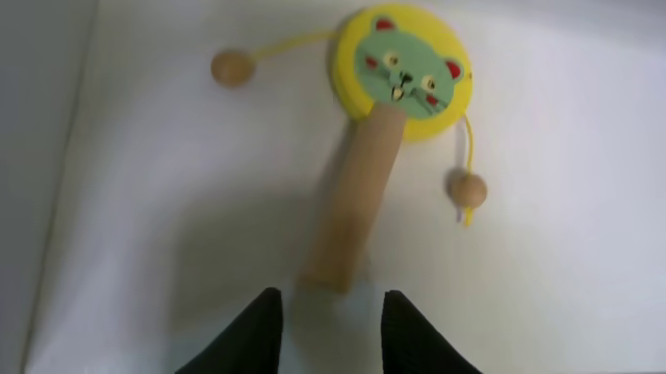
* **the drum at pixel (401, 68) side relative to gripper (left/right):** Right.
* **Camera frame vertical offset sign from the tool axis for the drum at pixel (401, 68):** Up.
* **forward fingertip travel left to the drum at pixel (401, 68):** 2.5 inches.
